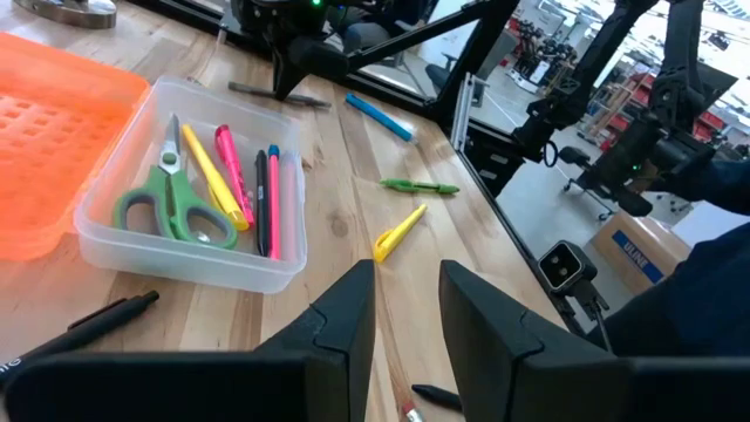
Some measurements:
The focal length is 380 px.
### Taking leftward in the camera view as positive, is the sideways position of the pink marker at (x=274, y=148) minus that of the gripper positive or negative?
Positive

### Compared with the spot now at the image centre, does the green-handled scissors slip out of the picture later or earlier when the camera turns left?
Later

### Suppose the green-handled scissors and a cup placed at the exact middle of the image trade positions. Which way does the green-handled scissors travel, left or right?
Right

